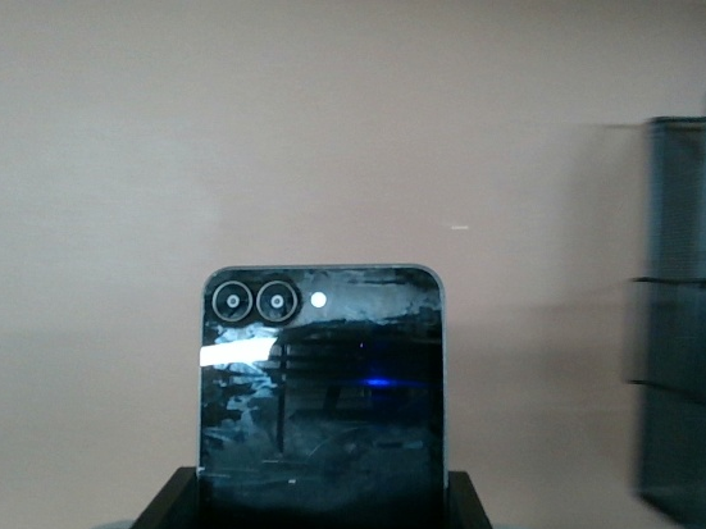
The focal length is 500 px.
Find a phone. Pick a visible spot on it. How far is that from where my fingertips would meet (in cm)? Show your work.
Where the fingertips would meet: pixel (326, 489), depth ~ 16.4 cm
Phone: pixel (323, 358), depth ~ 15.3 cm
Forward = object depth - fingertip depth = 15.3 - 16.4 = -1.1 cm
Right of the fingertips ~ 0.0 cm
Down from the fingertips ~ -4.5 cm
Straight-line distance = sqrt(forward**2 + right**2 + down**2) = sqrt((-1.1)**2 + 0.0**2 + (-4.5)**2) = 4.6 cm
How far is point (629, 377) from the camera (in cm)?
42.6
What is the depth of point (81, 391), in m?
0.38
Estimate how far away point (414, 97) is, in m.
0.39
